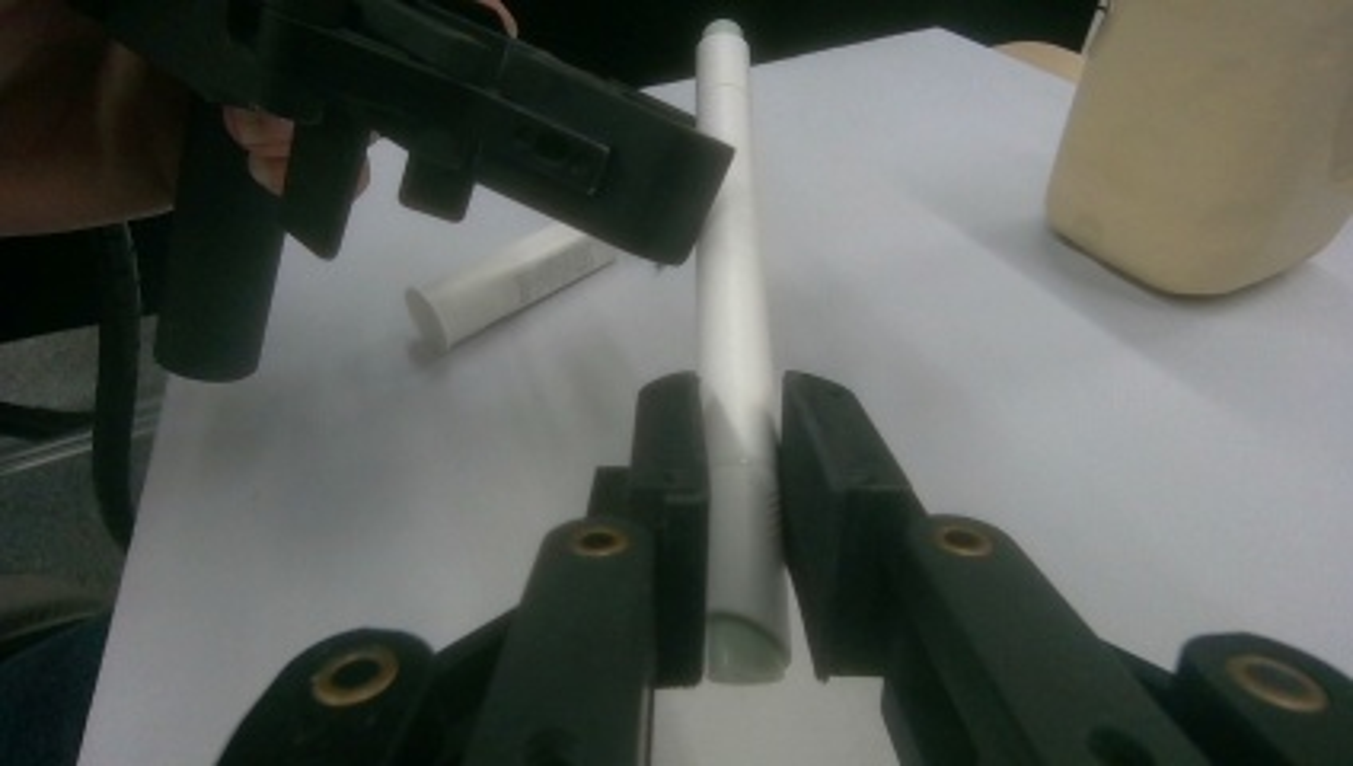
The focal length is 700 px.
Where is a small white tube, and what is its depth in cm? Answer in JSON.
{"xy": [457, 304], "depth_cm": 25.9}
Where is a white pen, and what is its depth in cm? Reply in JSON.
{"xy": [748, 620], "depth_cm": 7.8}
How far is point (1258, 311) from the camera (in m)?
0.256
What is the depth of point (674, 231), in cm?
10.4
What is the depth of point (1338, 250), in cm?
28.1
